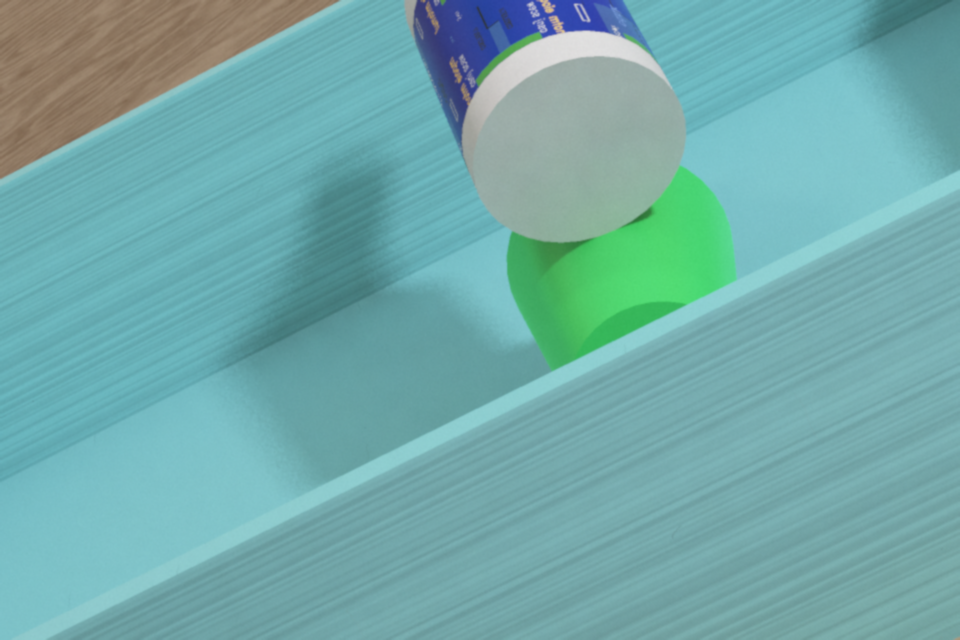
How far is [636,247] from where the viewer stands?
30.02 inches

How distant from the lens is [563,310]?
761 millimetres

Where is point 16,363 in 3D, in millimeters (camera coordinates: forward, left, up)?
(1020, 196, -18)

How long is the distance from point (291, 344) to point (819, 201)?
0.809 ft

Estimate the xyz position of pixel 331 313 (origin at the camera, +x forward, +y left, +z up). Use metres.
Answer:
(1.021, 0.063, 0.003)

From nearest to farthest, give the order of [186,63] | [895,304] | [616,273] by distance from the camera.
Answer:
[895,304] < [616,273] < [186,63]

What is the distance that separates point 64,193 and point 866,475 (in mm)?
466

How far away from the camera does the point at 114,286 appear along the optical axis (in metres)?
1.008

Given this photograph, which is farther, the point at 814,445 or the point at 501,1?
the point at 501,1

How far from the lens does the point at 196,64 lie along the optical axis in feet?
13.444

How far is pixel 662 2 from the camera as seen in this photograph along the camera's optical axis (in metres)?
0.972

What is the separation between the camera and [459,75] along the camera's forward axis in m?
0.761

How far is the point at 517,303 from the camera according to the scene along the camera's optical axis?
82.4 cm

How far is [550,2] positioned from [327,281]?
0.285 meters

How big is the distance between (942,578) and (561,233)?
0.626 feet

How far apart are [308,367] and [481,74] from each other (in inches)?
10.53

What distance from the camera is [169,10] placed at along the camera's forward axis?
405.9 cm

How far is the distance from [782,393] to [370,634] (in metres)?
0.125

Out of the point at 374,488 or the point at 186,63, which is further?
the point at 186,63

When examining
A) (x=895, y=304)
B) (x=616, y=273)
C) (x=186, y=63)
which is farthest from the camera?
(x=186, y=63)

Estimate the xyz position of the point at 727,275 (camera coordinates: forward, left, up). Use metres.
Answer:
(0.778, -0.080, 0.014)

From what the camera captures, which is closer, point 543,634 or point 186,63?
point 543,634

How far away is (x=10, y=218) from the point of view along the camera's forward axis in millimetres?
992
